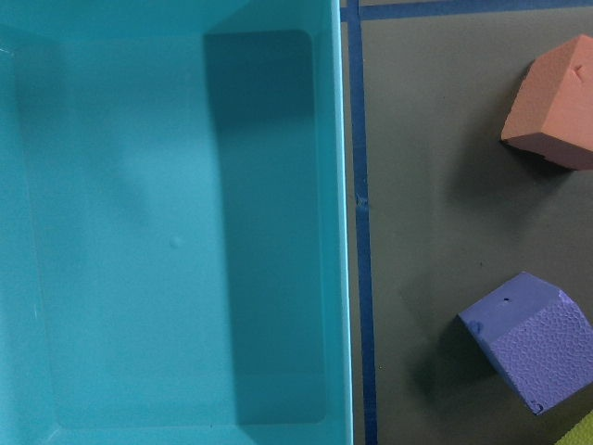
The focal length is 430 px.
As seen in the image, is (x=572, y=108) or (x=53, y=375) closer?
(x=572, y=108)

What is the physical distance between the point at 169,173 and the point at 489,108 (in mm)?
240

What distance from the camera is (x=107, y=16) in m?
0.272

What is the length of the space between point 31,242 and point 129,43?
0.168 metres

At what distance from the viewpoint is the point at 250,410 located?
346 millimetres

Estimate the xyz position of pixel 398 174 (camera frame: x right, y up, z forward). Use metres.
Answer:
(0.076, 0.037, 0.320)

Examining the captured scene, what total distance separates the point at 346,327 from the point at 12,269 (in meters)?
0.254

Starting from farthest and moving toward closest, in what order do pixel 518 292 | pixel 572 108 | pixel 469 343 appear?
pixel 469 343
pixel 518 292
pixel 572 108

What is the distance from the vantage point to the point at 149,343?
34.0 cm

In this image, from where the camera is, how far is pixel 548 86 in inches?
10.60

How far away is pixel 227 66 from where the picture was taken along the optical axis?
0.312 meters

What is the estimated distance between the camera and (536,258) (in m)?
0.326

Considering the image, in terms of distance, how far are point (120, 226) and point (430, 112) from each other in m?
0.246

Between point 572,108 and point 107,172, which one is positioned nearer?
point 572,108

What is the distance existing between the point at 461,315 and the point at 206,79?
26.0 cm

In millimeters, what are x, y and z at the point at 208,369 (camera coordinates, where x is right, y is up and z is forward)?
(-70, -114, 342)

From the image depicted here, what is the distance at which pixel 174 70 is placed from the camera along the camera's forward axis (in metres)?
0.313

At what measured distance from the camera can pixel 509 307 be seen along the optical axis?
0.300 meters

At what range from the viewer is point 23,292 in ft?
1.072

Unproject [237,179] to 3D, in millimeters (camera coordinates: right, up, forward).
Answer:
(-44, 34, 322)

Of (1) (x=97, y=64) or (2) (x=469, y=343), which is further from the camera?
(2) (x=469, y=343)

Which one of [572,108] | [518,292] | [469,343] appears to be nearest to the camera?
[572,108]

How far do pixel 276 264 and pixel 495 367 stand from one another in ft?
0.621
